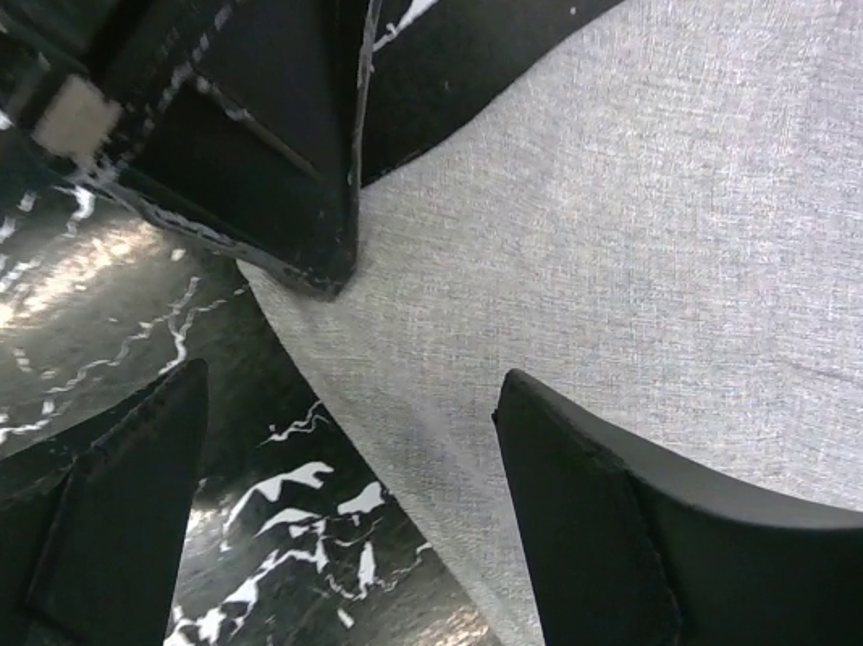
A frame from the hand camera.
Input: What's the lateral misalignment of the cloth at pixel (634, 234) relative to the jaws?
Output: Right: 9.3 centimeters.
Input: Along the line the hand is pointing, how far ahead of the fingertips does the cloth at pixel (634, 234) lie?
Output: 6.6 centimeters.
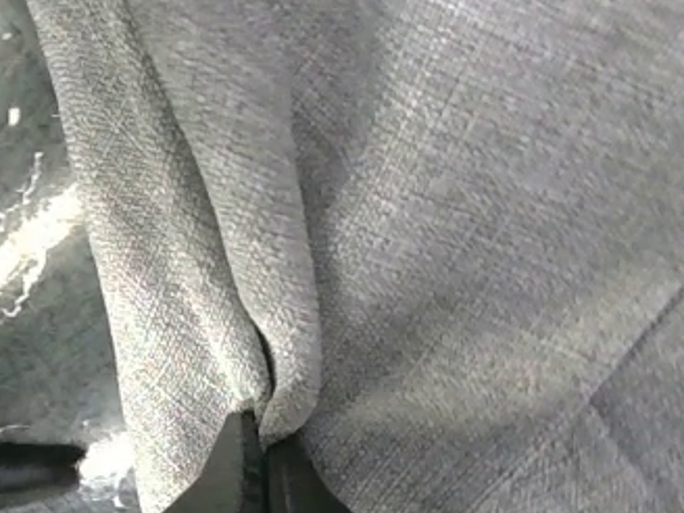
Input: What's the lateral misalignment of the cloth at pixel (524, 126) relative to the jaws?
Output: Right: 3.4 centimeters.
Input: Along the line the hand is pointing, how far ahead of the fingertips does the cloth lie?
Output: 0.8 centimeters.
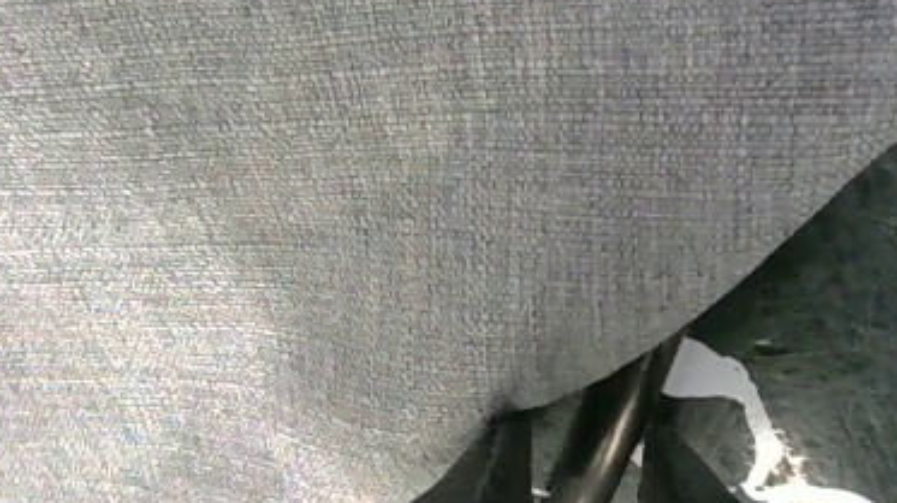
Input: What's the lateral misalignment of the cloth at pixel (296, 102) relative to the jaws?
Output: Left: 3.6 centimeters.
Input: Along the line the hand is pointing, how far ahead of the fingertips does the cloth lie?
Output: 1.8 centimeters.
